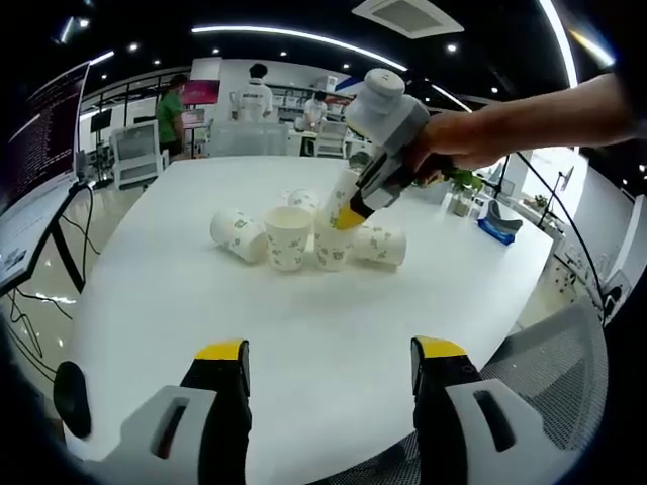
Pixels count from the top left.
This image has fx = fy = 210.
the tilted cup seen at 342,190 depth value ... 281 millimetres.
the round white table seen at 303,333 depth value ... 243 millimetres.
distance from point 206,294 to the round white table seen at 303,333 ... 148 millimetres.
